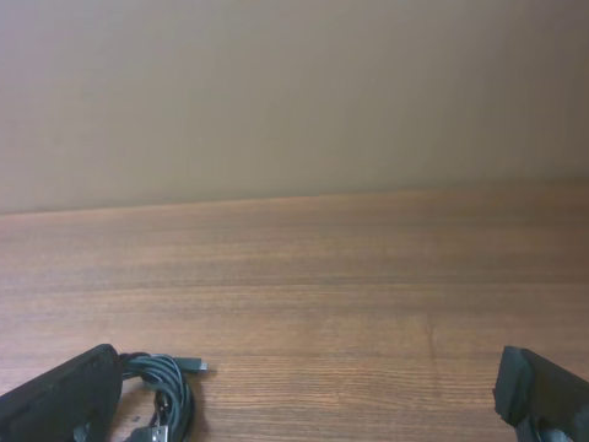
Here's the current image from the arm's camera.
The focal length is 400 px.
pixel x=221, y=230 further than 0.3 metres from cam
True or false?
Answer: true
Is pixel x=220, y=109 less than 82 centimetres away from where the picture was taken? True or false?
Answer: true
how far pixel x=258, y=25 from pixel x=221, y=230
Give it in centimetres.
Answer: around 27.8 centimetres
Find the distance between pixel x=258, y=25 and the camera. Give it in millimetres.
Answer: around 527 millimetres
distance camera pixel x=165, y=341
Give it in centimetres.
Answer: around 37.0 centimetres
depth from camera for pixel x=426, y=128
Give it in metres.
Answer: around 0.564 metres
